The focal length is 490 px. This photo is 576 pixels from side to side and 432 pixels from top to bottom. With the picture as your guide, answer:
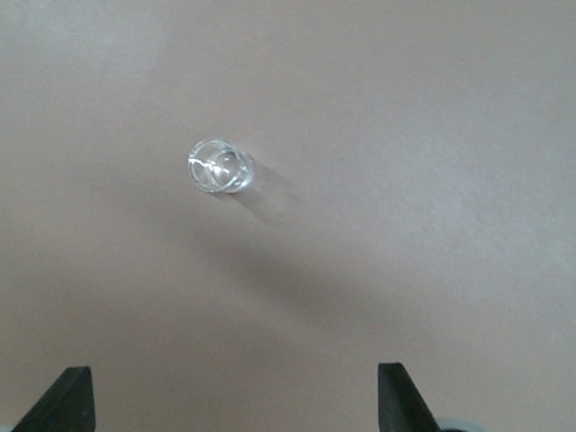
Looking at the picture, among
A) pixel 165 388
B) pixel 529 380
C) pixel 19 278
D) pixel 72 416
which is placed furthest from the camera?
pixel 19 278

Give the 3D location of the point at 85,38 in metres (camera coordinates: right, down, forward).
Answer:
(-0.222, -0.195, 0.512)

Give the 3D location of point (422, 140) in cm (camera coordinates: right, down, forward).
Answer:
(12.3, -6.9, 44.6)

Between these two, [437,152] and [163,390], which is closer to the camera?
[437,152]

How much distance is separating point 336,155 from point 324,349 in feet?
0.602

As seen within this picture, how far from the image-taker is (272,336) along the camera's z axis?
47.4 cm

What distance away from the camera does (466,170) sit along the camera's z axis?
43.9 cm

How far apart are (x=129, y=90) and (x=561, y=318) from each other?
0.465 meters

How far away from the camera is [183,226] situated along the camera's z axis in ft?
1.608

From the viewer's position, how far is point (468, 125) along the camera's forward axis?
1.438 ft

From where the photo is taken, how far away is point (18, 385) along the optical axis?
0.529 meters

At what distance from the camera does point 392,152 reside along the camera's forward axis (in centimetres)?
45.1

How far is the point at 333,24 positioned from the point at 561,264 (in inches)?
11.74

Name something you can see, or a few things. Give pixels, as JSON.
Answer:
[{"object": "glass", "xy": [217, 165]}]

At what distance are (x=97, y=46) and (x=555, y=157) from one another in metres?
0.467

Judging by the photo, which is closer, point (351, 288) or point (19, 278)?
point (351, 288)

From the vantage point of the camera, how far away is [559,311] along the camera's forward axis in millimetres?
426

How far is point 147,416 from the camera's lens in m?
0.499
